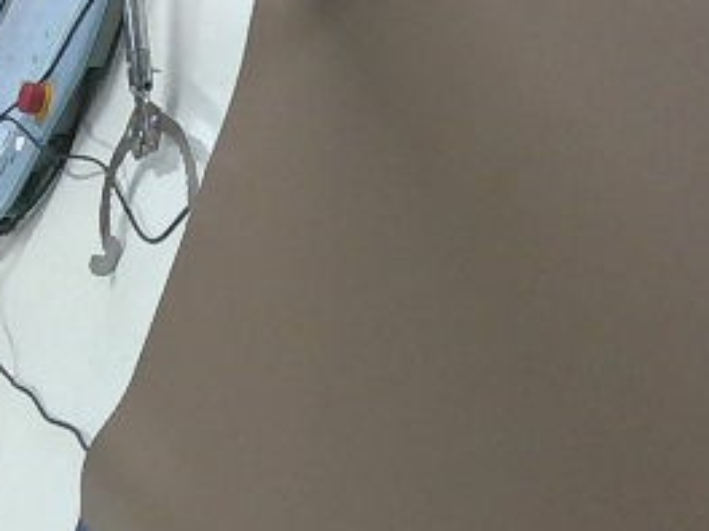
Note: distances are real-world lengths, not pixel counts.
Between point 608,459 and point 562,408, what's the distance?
2.9 cm
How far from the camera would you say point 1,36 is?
120.2 cm
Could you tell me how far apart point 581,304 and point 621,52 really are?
10.2 cm
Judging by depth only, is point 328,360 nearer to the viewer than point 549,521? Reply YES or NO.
NO
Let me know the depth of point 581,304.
49.8 cm
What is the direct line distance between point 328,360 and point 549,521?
15.5 cm
